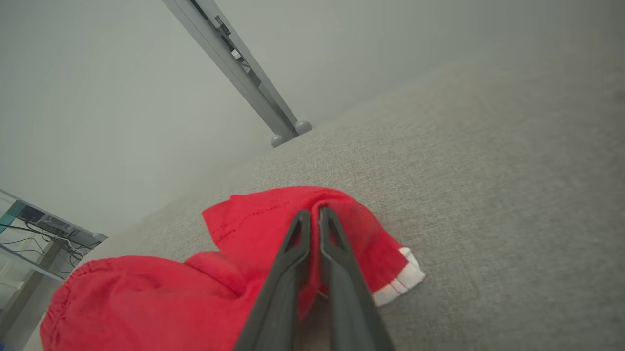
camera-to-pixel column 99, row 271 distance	18cm
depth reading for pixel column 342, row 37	46cm
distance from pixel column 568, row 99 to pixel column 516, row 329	14cm
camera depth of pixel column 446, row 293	11cm
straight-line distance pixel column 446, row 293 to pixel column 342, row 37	49cm
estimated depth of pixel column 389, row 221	15cm
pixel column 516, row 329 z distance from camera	9cm
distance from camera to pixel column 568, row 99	14cm
